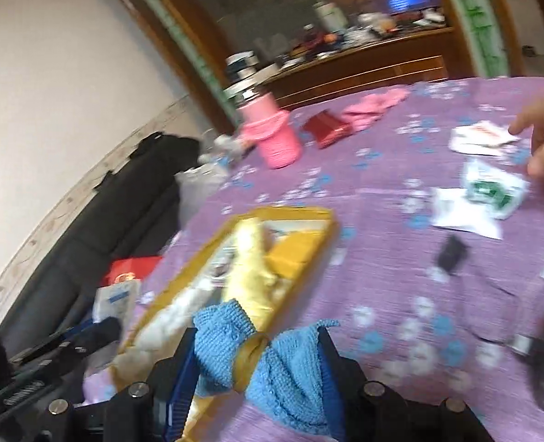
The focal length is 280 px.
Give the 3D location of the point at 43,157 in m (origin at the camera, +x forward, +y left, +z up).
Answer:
(1.073, 1.149, 0.380)

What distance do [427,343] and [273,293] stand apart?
0.162 m

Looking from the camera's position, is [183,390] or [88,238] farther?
[88,238]

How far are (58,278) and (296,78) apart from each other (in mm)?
1405

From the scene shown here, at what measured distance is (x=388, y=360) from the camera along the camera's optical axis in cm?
18.6

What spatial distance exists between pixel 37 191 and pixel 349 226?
1.447 metres

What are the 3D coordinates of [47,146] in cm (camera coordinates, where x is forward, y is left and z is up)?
(108.8, 114.3, 44.0)

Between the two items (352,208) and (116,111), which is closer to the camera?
(352,208)

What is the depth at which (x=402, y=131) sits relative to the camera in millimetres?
450

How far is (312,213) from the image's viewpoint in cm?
31.8

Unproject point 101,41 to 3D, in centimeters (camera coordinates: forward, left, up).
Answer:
(127.5, 102.9, 119.5)

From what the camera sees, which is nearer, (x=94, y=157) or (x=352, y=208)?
(x=352, y=208)

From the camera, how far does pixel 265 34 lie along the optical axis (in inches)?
51.11

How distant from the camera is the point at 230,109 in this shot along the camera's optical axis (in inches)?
66.89

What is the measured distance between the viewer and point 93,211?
3.710ft

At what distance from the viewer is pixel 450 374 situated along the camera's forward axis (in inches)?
5.96

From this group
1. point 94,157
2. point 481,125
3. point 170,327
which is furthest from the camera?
point 94,157

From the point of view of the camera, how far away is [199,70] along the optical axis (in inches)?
61.37

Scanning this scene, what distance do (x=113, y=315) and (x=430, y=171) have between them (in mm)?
395

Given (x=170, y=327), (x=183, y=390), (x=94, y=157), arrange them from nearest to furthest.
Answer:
(x=183, y=390) < (x=170, y=327) < (x=94, y=157)

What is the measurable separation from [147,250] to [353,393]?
1.258 m

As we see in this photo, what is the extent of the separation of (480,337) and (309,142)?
0.501 meters

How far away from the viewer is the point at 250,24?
127.7cm
